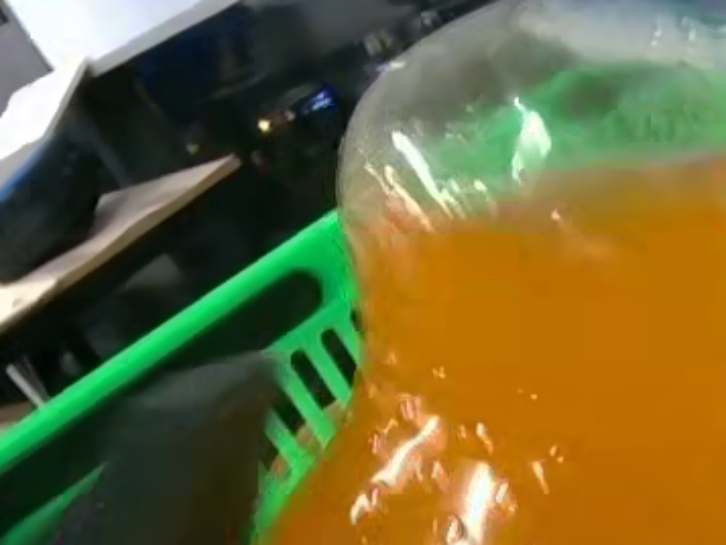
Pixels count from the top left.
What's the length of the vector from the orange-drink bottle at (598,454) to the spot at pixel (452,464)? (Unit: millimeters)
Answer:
Best guess: 15 millimeters.
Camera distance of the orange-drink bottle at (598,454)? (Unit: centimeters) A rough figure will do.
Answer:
8 centimeters from the camera.
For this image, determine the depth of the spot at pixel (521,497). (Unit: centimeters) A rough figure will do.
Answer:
Approximately 8 centimeters.
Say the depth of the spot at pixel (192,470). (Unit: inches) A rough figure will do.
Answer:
Roughly 3 inches from the viewpoint.
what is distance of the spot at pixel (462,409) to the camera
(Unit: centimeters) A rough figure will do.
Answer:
I'd say 8 centimeters.
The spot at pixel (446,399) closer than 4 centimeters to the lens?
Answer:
No.
